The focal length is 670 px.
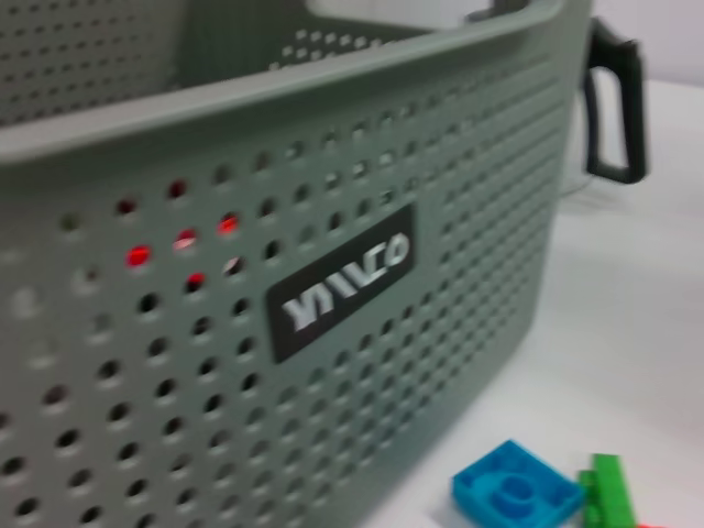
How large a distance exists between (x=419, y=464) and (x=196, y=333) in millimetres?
145

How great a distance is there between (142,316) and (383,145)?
0.239ft

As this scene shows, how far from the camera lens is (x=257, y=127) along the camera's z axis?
0.132m

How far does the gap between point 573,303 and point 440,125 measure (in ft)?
0.676

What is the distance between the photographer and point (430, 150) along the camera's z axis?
184mm

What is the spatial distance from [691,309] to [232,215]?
0.298m

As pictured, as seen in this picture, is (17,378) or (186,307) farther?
(186,307)

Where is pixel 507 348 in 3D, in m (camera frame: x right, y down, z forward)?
(0.071, 0.035, 0.291)

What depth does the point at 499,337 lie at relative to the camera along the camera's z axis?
0.274m

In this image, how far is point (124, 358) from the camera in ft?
0.421

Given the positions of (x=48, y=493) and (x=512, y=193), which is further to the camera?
(x=512, y=193)

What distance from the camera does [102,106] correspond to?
0.371 m

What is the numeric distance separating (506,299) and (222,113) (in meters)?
0.172

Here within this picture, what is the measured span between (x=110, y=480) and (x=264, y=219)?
0.061 meters

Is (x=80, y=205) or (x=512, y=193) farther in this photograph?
(x=512, y=193)

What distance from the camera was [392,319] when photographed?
7.64 inches

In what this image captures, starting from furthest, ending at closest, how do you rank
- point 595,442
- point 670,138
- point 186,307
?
point 670,138
point 595,442
point 186,307

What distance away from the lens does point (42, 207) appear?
10.6 centimetres

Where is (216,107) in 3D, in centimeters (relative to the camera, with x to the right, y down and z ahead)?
(-2.2, -2.8, 11.7)

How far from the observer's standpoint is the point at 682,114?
654 millimetres

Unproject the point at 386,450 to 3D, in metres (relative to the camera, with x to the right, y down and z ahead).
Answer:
(0.014, 0.059, 0.217)

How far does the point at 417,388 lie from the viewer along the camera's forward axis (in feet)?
0.723

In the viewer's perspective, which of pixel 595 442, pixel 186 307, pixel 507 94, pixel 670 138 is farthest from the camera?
pixel 670 138
